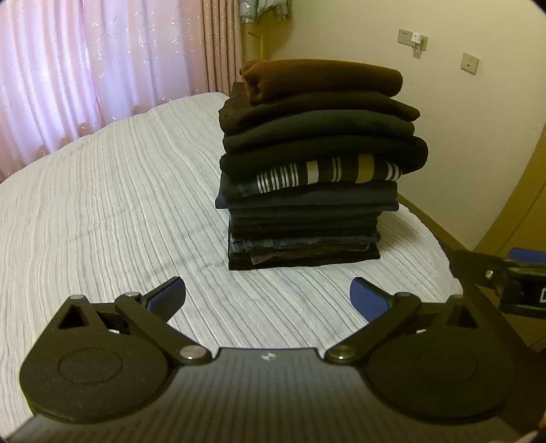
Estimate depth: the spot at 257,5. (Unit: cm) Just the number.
135.4

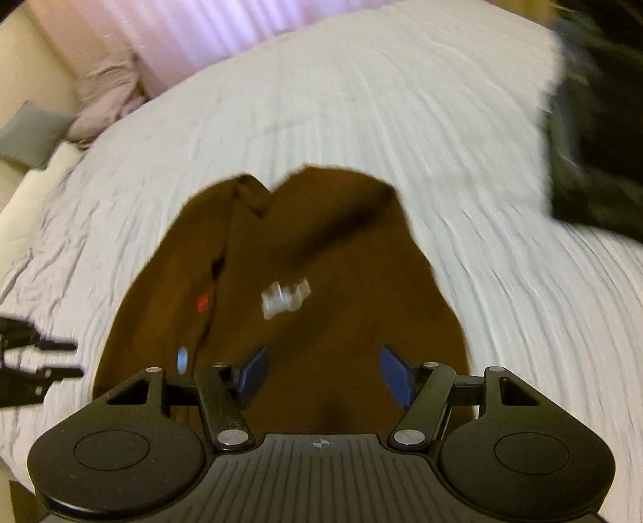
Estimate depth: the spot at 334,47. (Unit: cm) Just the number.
56.8

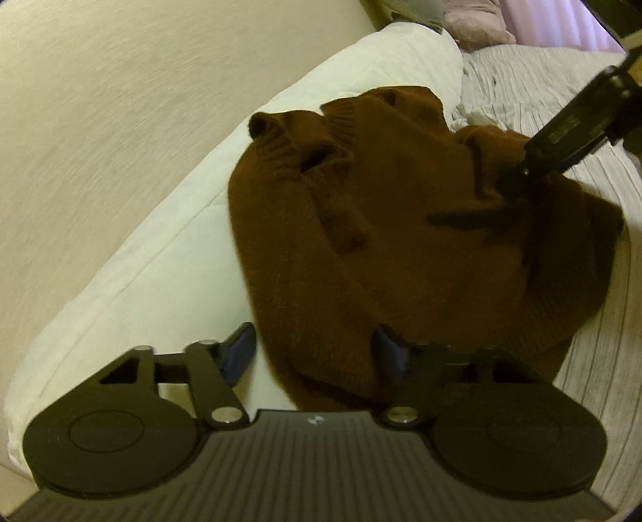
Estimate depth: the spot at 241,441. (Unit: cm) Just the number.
5.2

